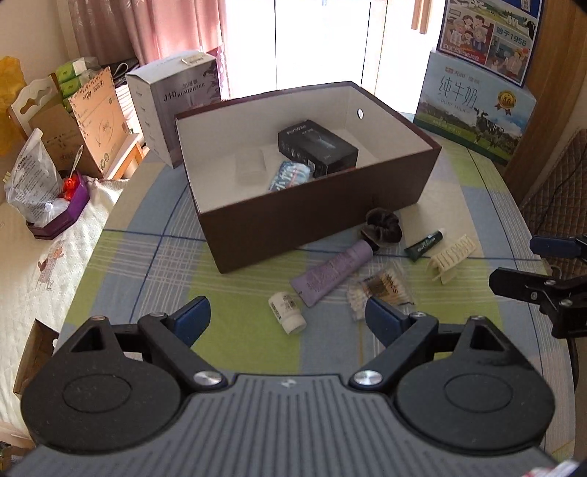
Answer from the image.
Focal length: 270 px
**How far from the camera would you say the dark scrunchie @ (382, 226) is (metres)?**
Approx. 0.364 metres

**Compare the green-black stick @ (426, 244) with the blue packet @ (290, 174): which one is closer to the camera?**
The green-black stick

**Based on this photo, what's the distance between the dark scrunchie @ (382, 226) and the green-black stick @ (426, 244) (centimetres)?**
Approx. 7.6 centimetres

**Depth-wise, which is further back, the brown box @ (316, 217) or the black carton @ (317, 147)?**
The black carton

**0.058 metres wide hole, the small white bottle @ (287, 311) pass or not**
Yep

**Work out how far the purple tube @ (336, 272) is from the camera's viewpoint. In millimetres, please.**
Approx. 334 millimetres

